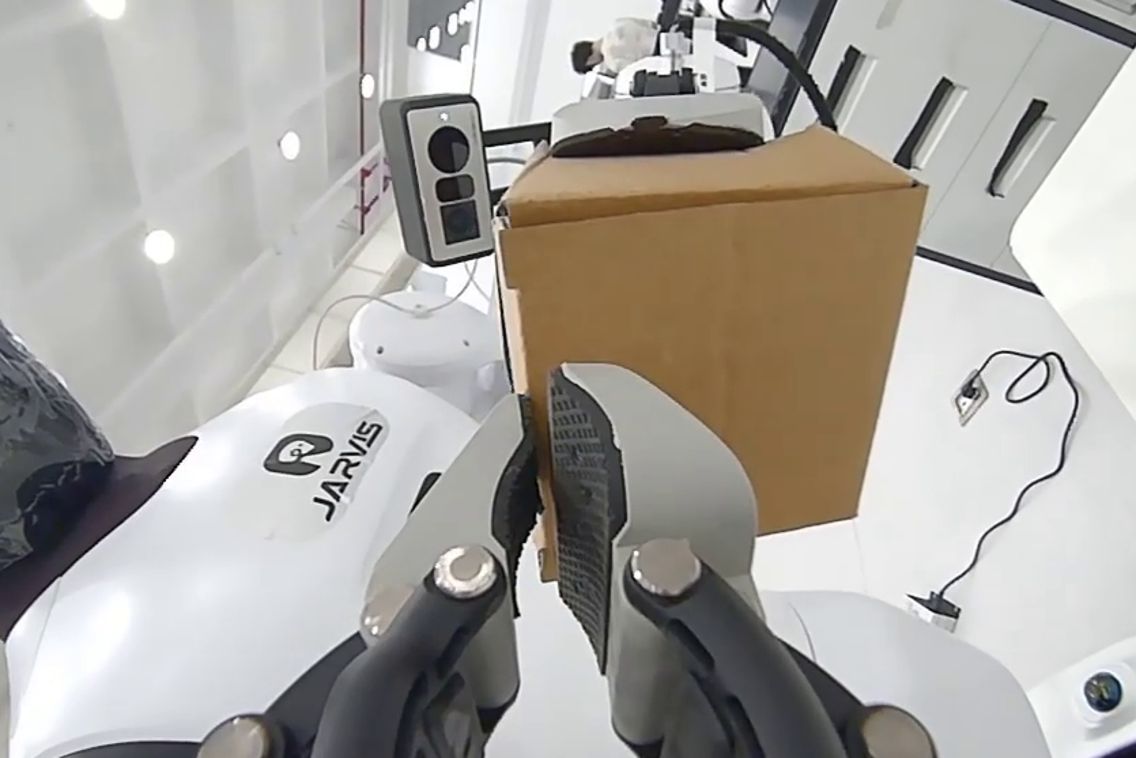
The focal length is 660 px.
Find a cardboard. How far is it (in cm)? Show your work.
Position in the image: (748, 282)
Opposite edges: (501, 276), (892, 348)
Apparent span = √((892 − 501)² + (348 − 276)²) = 398 px
Real span ≈ 8.7 cm
Distance = focal length × real span ÷ apparent span = 660 × 8.7 ÷ 398 = 14.4 cm
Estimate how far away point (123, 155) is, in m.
4.054
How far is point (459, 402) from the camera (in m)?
0.548
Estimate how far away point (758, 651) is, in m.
0.076
